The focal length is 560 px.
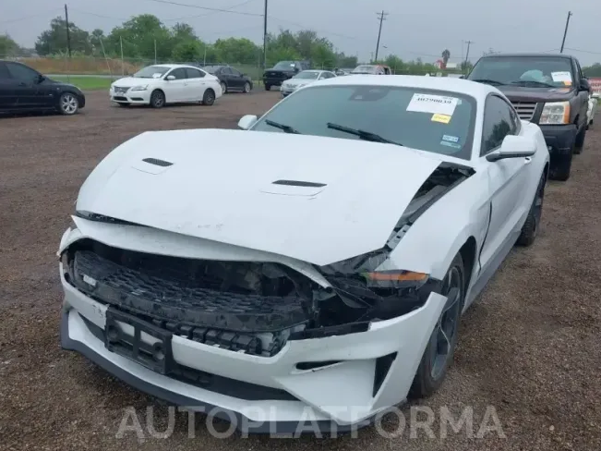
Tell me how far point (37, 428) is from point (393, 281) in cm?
174

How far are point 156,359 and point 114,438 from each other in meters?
0.49

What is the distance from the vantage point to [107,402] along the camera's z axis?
2.73m

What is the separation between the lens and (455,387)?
116 inches

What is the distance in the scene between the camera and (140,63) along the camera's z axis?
3682cm

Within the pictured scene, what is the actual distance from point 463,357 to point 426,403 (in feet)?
1.96

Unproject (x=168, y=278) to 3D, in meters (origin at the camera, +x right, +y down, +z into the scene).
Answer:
(-0.61, 0.24, 2.56)

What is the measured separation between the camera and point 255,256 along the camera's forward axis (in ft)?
7.45

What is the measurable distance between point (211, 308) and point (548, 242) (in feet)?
14.3

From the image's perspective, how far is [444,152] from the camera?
3.43 m

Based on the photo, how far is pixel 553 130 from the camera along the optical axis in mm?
7477

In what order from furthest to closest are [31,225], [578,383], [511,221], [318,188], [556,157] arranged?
[556,157], [31,225], [511,221], [578,383], [318,188]

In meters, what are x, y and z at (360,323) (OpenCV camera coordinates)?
(0.24, 0.39, 2.21)

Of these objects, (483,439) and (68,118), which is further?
(68,118)

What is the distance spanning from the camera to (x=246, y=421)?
7.22 feet

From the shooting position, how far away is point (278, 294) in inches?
95.9

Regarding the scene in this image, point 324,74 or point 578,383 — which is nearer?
point 578,383

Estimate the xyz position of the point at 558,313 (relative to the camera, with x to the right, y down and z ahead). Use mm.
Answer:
(1841, 628, 3910)

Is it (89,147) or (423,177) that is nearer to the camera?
(423,177)

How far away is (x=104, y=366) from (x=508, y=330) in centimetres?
251

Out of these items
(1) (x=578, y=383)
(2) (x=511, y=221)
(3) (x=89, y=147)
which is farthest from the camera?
(3) (x=89, y=147)

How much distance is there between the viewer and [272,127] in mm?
4005

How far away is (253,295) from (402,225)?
0.75 metres
